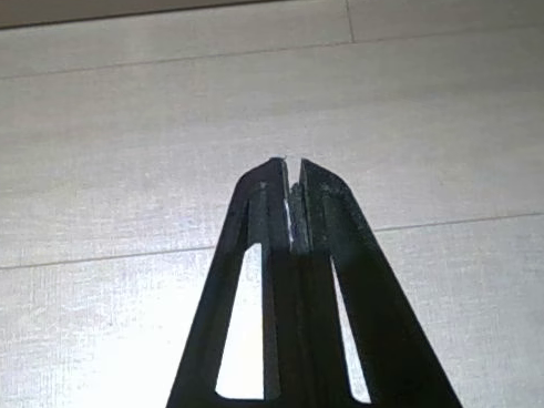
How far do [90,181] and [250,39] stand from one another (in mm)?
217

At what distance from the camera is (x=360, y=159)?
2.314 feet

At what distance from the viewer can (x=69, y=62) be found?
0.721 metres

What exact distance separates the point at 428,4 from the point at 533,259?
0.911 feet

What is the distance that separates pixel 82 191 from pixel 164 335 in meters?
0.160

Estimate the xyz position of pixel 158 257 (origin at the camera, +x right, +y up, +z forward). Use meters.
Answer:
(-0.107, -0.050, 0.669)

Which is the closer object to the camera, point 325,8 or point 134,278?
point 134,278

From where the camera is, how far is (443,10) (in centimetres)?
75.3

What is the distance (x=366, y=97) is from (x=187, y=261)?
0.786 feet

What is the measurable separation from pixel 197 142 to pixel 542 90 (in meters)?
0.345

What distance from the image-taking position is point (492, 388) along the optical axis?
651mm

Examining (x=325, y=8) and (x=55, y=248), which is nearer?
(x=55, y=248)

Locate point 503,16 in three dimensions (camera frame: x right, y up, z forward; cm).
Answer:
(23.4, 19.2, 75.4)

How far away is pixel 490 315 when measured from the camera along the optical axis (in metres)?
0.669

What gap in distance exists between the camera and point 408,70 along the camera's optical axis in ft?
2.407

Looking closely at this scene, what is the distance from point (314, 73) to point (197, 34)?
0.410 ft

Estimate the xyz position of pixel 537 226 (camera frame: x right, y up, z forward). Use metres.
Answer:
(0.248, -0.021, 0.695)

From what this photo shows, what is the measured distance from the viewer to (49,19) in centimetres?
71.9

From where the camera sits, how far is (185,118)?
2.326 feet

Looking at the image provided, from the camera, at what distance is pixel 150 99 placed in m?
0.713
